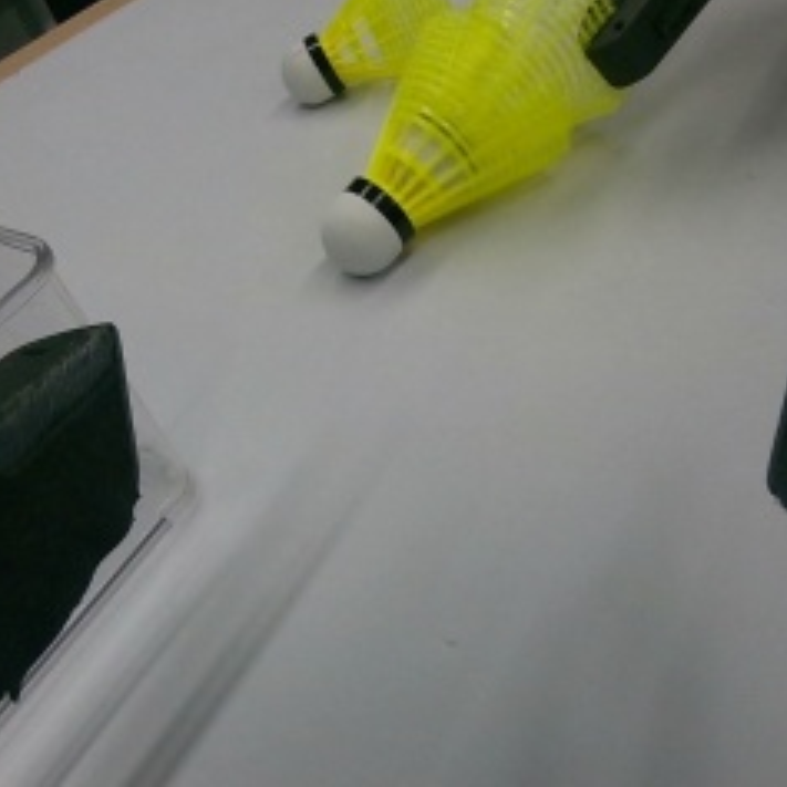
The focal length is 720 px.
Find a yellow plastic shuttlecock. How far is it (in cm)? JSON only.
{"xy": [503, 87], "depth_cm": 22.2}
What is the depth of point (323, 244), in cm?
23.3
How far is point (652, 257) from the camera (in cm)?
21.8
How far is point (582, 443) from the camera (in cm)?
17.7
